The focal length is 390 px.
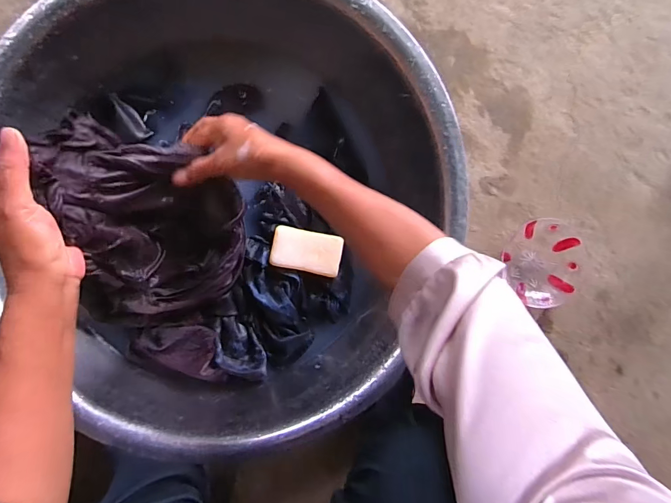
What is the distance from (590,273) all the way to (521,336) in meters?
0.532

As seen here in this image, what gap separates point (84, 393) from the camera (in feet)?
1.611

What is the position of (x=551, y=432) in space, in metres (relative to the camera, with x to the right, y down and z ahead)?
(0.119, 0.101, 0.227)

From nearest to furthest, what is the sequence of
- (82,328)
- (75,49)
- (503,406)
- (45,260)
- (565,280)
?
(503,406) → (45,260) → (75,49) → (82,328) → (565,280)

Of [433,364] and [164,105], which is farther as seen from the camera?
[164,105]

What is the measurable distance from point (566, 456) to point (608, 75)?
0.736 metres

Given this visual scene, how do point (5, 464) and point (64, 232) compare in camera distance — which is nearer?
point (5, 464)

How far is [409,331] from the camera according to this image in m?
0.353

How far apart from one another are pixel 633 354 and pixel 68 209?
0.925 meters

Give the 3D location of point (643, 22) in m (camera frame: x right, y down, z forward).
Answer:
(0.529, -0.396, 0.716)

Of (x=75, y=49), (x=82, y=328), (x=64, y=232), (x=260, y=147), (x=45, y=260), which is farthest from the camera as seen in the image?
(x=82, y=328)

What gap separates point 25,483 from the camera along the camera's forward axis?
0.273 m

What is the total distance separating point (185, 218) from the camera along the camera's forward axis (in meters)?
0.511

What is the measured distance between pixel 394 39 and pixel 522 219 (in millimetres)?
404

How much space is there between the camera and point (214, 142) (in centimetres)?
40.6

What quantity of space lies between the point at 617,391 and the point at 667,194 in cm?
37.7

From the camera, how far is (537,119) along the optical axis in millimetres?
724

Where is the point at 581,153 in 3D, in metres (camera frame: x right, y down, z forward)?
(0.435, -0.175, 0.731)

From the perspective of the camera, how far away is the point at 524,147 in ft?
2.387

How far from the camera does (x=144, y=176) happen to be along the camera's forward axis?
371 mm

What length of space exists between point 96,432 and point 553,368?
0.516m

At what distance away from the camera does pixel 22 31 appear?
45.8 cm

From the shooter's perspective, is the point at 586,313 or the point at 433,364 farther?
the point at 586,313
